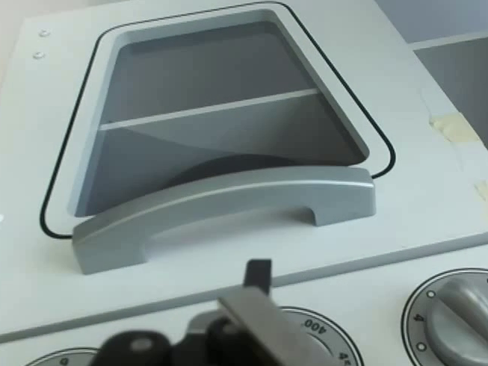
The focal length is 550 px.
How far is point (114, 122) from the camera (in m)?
0.332
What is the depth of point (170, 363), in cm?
10.4
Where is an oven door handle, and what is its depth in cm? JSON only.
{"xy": [329, 190], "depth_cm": 21.8}
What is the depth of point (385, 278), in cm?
21.1
